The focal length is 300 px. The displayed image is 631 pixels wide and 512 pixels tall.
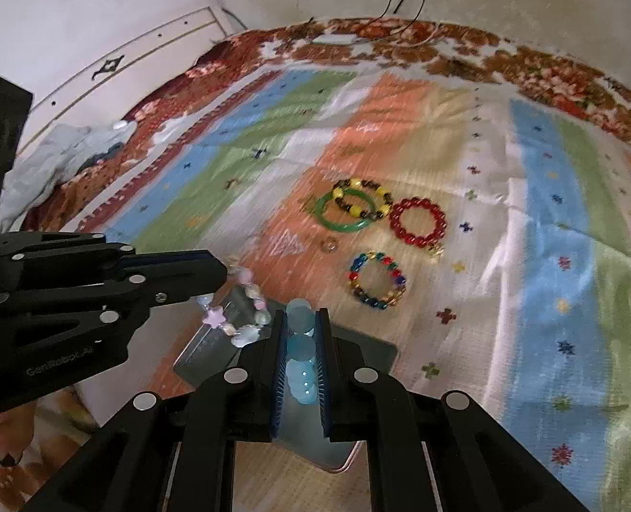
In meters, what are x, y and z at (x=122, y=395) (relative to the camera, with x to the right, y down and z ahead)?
(-0.200, 0.147, 0.234)

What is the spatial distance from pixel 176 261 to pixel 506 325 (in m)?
0.280

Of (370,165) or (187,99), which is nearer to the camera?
(370,165)

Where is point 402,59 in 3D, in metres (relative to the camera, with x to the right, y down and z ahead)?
(0.248, -0.547, 0.665)

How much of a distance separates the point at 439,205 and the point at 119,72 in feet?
3.511

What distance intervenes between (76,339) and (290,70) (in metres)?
0.844

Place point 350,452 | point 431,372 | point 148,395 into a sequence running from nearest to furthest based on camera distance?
point 148,395 → point 350,452 → point 431,372

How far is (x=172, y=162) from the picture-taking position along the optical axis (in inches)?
19.93

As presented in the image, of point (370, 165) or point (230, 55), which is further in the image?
point (230, 55)

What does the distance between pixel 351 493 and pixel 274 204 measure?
1.111ft

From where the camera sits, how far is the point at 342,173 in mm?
407

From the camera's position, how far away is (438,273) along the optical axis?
0.288 metres

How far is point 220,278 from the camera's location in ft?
0.463

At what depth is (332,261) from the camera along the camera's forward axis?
0.316 metres

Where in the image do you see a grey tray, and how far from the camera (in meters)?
(372, 349), 0.184 meters

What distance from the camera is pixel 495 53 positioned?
0.591 meters

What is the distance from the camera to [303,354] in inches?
4.65

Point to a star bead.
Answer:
(213, 316)

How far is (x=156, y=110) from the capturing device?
690mm
